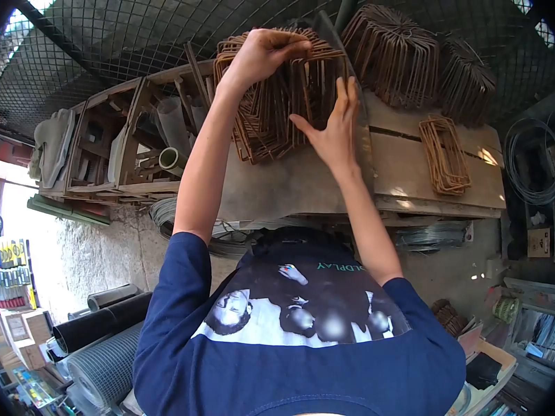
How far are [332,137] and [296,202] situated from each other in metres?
0.17

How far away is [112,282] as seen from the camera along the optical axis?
1.52m

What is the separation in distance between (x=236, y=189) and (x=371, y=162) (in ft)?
1.06

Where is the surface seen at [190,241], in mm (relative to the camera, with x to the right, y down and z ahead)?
(-120, 47, 276)

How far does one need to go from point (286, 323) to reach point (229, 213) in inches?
12.19

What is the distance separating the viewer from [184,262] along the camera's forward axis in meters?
0.25

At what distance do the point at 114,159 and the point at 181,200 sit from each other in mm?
1229

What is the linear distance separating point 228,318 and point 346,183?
0.903 feet

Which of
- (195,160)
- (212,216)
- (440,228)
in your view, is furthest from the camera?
(440,228)

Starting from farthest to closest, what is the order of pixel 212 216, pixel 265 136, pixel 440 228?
pixel 440 228, pixel 265 136, pixel 212 216

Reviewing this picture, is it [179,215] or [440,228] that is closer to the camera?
[179,215]

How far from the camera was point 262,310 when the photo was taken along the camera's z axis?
0.763 feet

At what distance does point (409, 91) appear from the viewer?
1.374 ft

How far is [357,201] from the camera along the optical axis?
1.156ft

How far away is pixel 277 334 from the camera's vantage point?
0.19 m

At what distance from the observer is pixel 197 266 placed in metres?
0.26

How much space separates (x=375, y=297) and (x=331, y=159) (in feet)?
0.75

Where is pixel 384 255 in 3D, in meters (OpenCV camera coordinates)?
(0.196, 0.086, 0.350)

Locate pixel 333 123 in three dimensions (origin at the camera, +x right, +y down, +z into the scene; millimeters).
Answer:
(92, -139, 324)

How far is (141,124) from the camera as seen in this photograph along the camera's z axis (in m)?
0.76

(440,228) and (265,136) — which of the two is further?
(440,228)

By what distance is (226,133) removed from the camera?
282 mm
